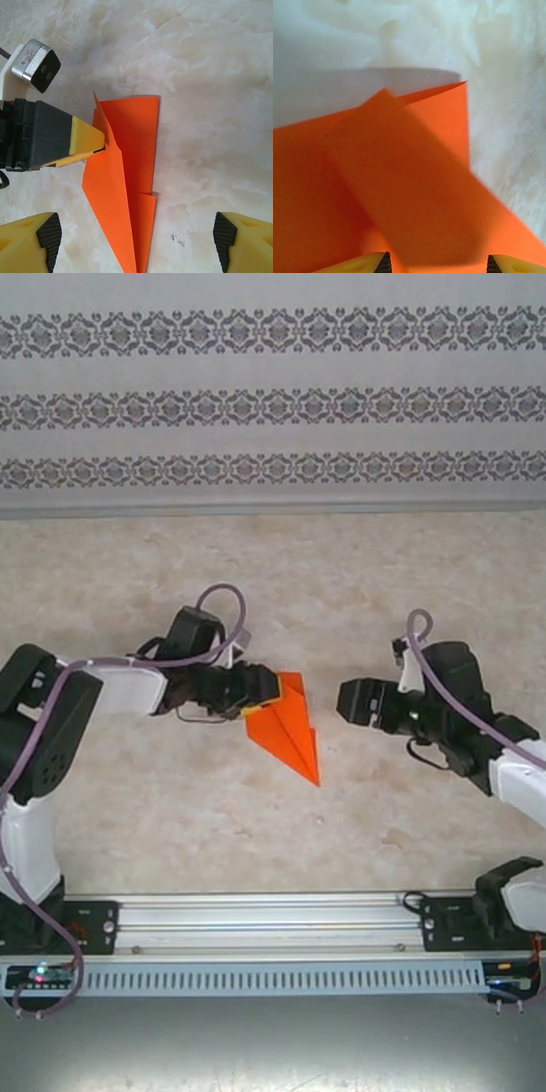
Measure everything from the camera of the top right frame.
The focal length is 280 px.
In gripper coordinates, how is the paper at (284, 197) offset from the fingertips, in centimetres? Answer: left 4.0 cm; up 3.2 cm; back 0.8 cm
